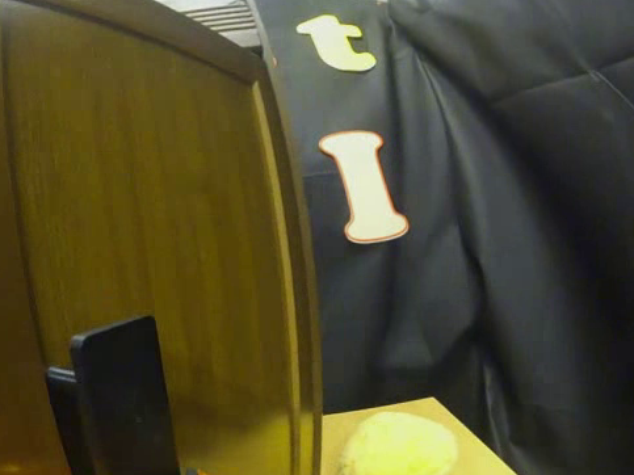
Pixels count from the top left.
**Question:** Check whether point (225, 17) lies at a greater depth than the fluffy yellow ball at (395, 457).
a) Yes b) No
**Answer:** b

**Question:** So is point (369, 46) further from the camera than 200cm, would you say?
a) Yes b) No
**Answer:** b

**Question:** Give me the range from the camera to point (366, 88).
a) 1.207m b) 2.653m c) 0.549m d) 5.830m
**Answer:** a

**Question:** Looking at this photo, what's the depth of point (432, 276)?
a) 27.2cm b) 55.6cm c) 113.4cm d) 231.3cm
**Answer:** c

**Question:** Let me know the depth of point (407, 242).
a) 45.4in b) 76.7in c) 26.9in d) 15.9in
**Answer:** a

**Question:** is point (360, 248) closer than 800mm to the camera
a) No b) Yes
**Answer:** a

